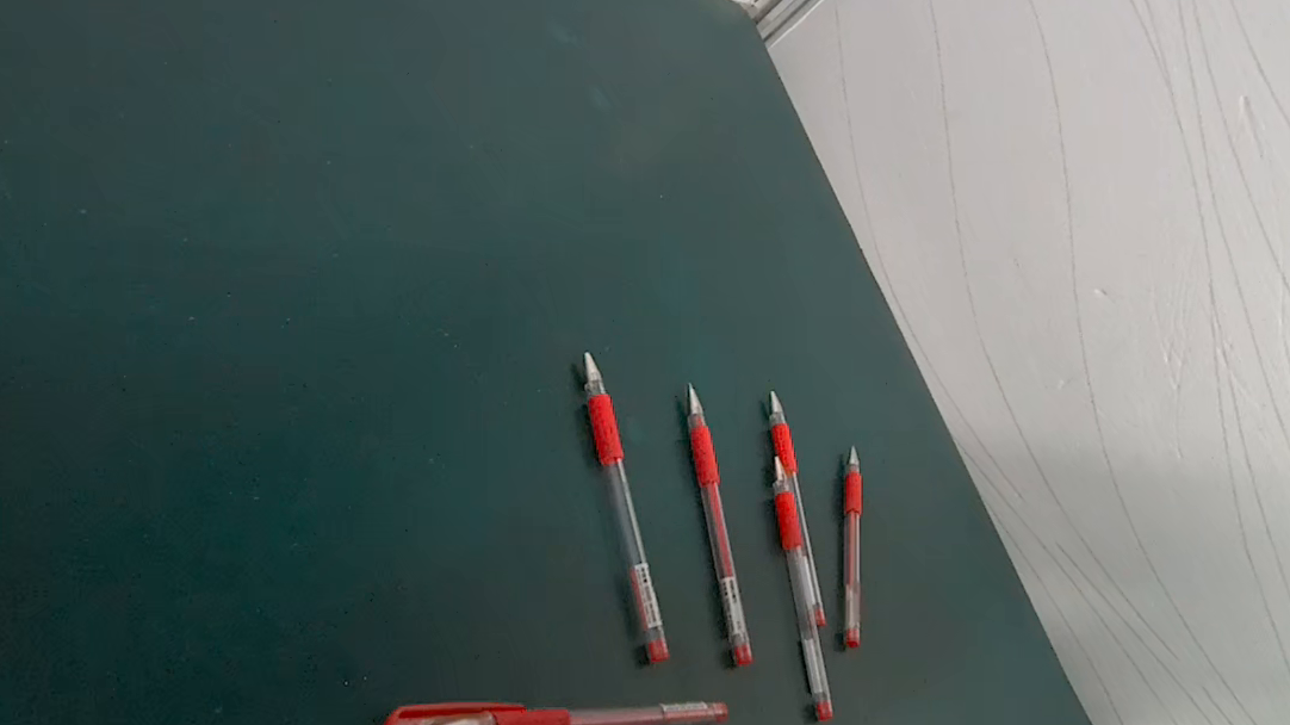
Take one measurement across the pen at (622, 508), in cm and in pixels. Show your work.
True span: about 13.4 cm
Opposite edges: (587, 353), (658, 662)
Span in the image = sqrt((658 - 587)^2 + (662 - 353)^2) = 317 px
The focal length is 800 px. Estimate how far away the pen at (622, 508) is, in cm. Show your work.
Distance = focal length * true span / span in the image = 800 * 13.4 / 317 = 33.8 cm
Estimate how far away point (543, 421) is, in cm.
34.3
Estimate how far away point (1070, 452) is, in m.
0.70
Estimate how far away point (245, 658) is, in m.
0.22
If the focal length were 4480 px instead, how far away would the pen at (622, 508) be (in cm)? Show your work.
Distance = focal length * true span / span in the image = 4480 * 13.4 / 317 = 189.4 cm
